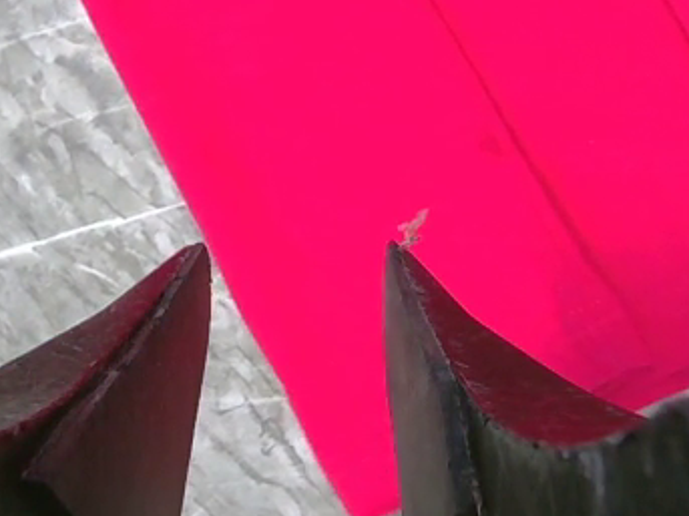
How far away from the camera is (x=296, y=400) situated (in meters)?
0.279

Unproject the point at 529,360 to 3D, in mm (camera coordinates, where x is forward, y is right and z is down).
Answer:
(96, 22, 12)

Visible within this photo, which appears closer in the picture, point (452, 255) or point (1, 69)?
point (452, 255)

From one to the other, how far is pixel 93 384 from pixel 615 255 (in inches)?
7.29

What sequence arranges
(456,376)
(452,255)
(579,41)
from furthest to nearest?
(452,255)
(579,41)
(456,376)

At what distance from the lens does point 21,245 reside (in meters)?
0.306

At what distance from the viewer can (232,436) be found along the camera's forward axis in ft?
0.960

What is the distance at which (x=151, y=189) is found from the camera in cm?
28.5

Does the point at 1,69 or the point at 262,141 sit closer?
the point at 262,141

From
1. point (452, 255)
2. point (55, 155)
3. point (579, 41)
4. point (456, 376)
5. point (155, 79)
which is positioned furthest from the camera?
point (55, 155)

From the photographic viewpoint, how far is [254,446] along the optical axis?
0.954ft

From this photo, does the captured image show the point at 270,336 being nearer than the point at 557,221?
No

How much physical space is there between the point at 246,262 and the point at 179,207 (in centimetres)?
3.3

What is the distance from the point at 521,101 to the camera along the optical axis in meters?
0.236

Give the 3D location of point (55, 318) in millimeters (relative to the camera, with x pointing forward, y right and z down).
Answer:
(307, -112, 23)

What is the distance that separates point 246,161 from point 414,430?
175mm

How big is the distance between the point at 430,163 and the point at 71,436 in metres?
0.186

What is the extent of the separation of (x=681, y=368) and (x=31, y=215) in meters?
0.234

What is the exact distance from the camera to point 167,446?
0.116 metres

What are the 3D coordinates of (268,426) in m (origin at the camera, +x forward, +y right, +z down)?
(0.288, -0.027, 0.059)

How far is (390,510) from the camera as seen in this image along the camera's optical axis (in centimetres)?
27.9

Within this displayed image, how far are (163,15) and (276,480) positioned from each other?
169 mm

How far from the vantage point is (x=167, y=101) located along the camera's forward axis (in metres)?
0.270
